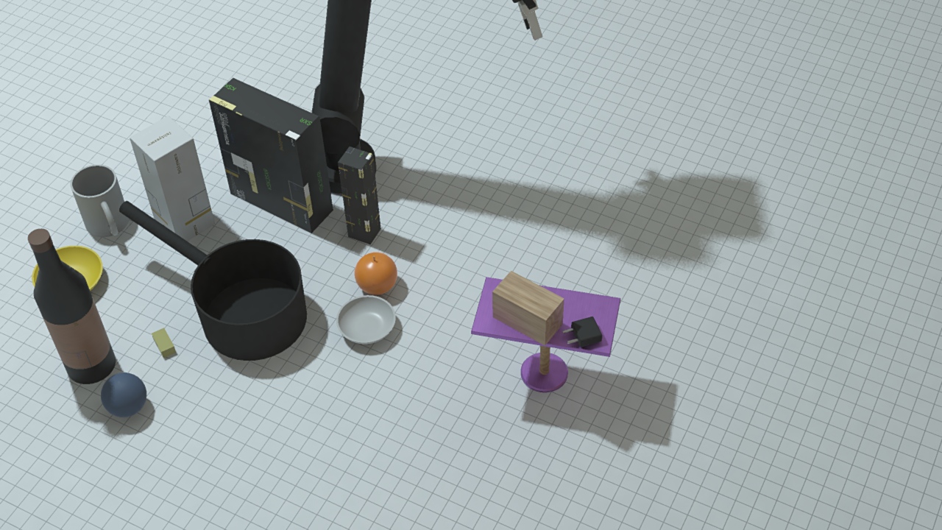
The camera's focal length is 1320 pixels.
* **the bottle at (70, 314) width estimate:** 0.07 m
